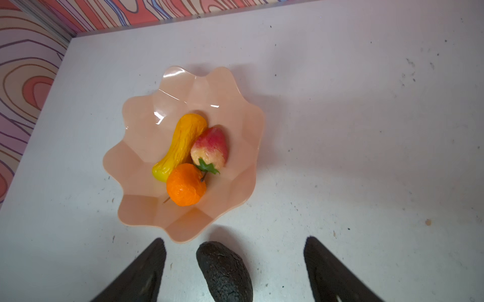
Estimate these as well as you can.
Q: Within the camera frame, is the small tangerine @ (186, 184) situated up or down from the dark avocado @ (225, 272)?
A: up
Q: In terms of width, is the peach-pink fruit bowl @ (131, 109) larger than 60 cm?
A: no
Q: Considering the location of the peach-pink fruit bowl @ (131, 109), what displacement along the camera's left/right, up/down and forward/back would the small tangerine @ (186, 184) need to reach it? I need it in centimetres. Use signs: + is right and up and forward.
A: -11.6, 11.0, 6.8
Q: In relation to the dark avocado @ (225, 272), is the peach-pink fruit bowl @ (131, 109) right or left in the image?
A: left
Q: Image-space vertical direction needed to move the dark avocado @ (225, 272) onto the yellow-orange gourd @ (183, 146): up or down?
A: up
